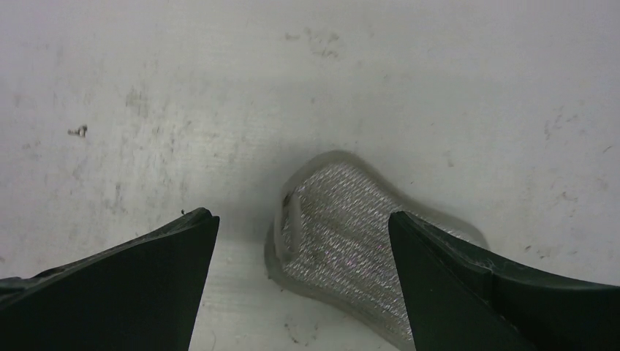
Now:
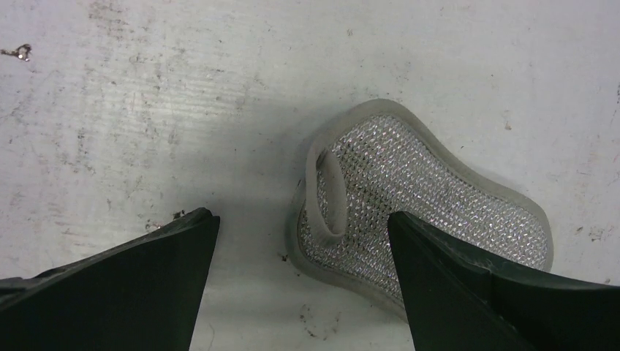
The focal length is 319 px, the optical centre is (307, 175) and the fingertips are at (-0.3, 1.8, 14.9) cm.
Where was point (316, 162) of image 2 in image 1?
[283, 200]
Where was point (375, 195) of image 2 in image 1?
[336, 223]
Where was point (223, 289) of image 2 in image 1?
[221, 301]
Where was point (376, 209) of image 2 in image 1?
[338, 234]
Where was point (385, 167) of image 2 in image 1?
[342, 201]
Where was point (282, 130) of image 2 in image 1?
[263, 176]
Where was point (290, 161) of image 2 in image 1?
[270, 200]
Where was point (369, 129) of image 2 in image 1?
[326, 173]
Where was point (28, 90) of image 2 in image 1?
[84, 157]
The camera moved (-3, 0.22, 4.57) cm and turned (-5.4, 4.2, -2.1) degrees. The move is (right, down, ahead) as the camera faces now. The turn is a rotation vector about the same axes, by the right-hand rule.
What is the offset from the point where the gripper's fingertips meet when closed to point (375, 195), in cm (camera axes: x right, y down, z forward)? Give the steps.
Same point in image 1: (336, 223)
Lens distortion: small
With the camera's turn undone = (336, 223) rotated by (5.4, -4.2, 2.1) degrees = (311, 193)
Shift in x = 311 - 375 = -64 px
Pixels from centre = 311 - 307 = 4 px
Depth = (focal length × move right - pixels from centre × move ahead) / shift = (319 × (-3) - 4 × 4.57) / (-64) = (-957 - 18.28) / (-64) = -975.28 / (-64) = 15.2 cm
Right of the camera = (x - centre x) × depth / focal length = (375 - 307) × 15.2 / 319 = 3.2 cm
Down from the camera = (y - centre y) × depth / focal length = (195 - 175) × 15.2 / 319 = 1.0 cm
Offset = (right, down, depth) - fingertips = (3.2, 1.0, 15.2) - (-0.3, 1.8, 14.9) = (3.5, -0.8, 0.3) cm
Between the fingers? maybe
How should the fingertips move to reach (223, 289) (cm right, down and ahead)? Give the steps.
Same point in image 1: (221, 301)
Lens distortion: small
With the camera's turn undone = (221, 301) rotated by (5.4, -4.2, 2.1) degrees = (195, 266)
Shift in x = 195 - 223 = -28 px
Pixels from centre = 195 - 307 = -112 px
Depth = (focal length × move right - pixels from centre × move ahead) / shift = (319 × (-3) - (-112) × 4.57) / (-28) = (-957 - (-511.84)) / (-28) = -445.16 / (-28) = 15.9 cm
Right of the camera = (x - centre x) × depth / focal length = (223 - 307) × 15.9 / 319 = -4.2 cm
Down from the camera = (y - centre y) × depth / focal length = (289 - 175) × 15.9 / 319 = 5.7 cm
Offset = (right, down, depth) - fingertips = (-4.2, 5.7, 15.9) - (-0.3, 1.8, 14.9) = (-3.9, 3.9, 1.0) cm
Between the fingers? no
